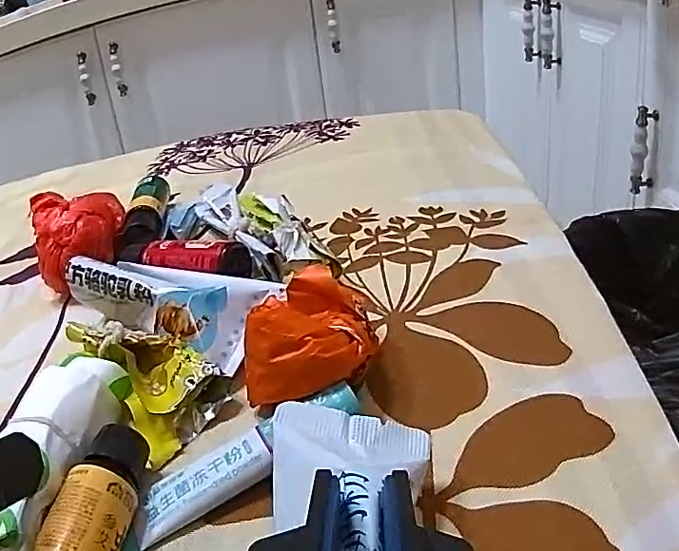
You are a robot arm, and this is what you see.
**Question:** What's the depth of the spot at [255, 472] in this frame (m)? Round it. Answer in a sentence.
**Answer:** The distance between the lens and the spot at [255, 472] is 0.16m.

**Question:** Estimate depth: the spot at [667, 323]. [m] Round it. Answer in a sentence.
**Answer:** In camera coordinates, the spot at [667, 323] has a depth of 0.46m.

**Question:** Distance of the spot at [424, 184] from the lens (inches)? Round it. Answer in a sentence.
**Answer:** In this image, the depth of the spot at [424, 184] is roughly 13in.

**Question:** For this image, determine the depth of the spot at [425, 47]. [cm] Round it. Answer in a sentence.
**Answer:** The spot at [425, 47] is at a depth of 117cm.

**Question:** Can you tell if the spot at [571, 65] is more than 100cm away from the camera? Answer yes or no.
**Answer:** no

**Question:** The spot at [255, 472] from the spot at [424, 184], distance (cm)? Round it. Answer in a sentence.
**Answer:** The distance of the spot at [255, 472] from the spot at [424, 184] is about 22cm.

